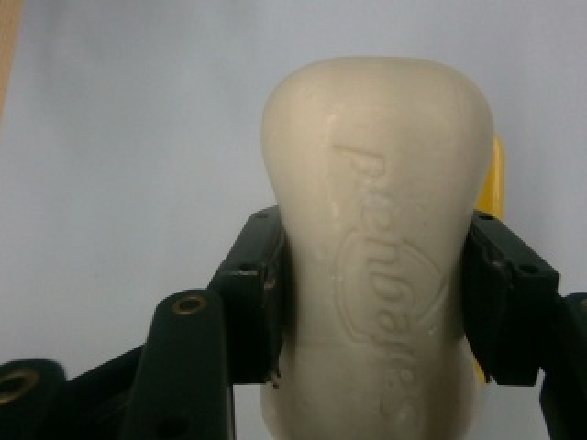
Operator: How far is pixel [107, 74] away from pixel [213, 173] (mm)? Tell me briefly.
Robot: The distance separating pixel [107, 74] and pixel [213, 173] is roughly 78 mm.
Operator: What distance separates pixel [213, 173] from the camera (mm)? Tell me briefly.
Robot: From the viewpoint of this photo, pixel [213, 173] is 216 mm away.
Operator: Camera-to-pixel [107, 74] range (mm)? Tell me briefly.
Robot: Measured from the camera, pixel [107, 74] is 222 mm away.
